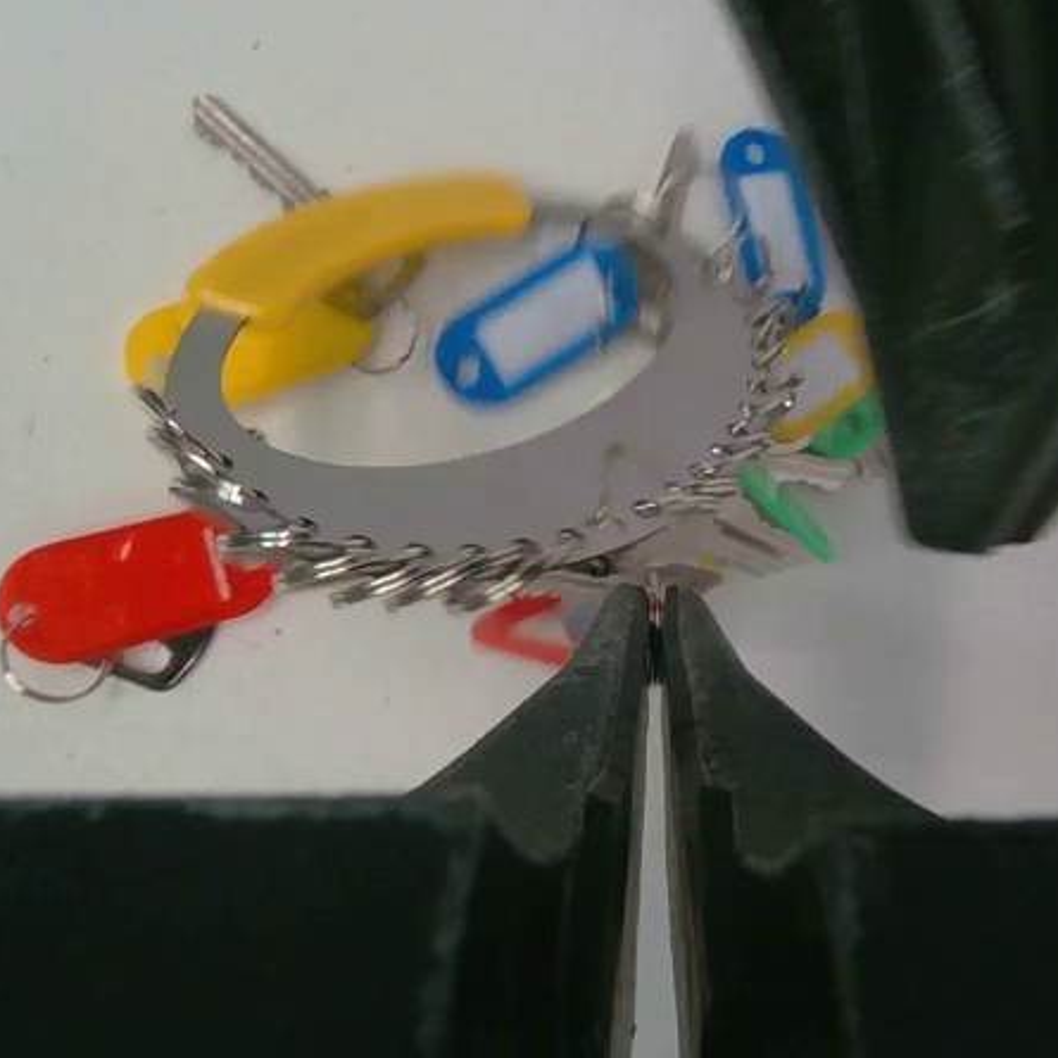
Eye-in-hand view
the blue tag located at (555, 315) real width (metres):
0.022
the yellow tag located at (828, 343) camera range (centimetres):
25.6
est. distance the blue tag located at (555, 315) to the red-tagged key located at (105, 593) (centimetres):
10.4
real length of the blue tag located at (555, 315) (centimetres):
5.0
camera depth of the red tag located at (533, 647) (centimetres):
22.6
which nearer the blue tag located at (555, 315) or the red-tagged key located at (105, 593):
red-tagged key
